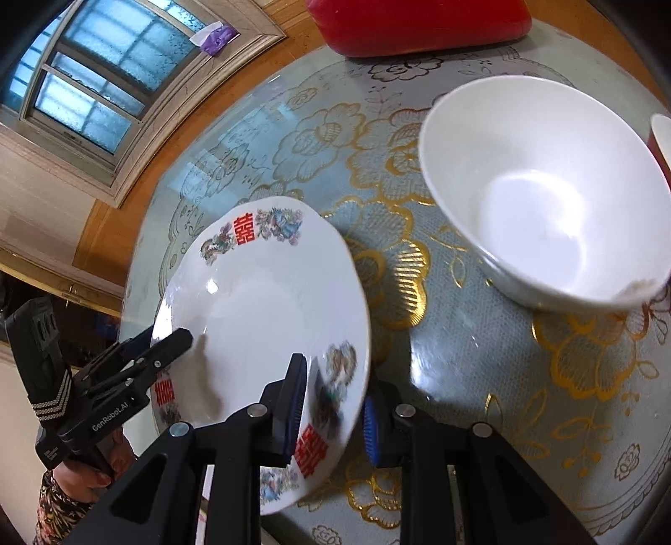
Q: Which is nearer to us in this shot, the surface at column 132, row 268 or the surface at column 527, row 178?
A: Comparing how far the surface at column 132, row 268 and the surface at column 527, row 178 are from the camera, the nearer is the surface at column 527, row 178.
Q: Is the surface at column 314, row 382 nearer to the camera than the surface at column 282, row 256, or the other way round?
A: Between the surface at column 282, row 256 and the surface at column 314, row 382, the lens is nearest to the surface at column 314, row 382.
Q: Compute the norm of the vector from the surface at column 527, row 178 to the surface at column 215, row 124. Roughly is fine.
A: In the real scene, the surface at column 527, row 178 and the surface at column 215, row 124 are separated by 25 inches, point to point.
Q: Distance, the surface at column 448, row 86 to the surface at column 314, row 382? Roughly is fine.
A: As the crow flies, the surface at column 448, row 86 to the surface at column 314, row 382 is 11 inches.
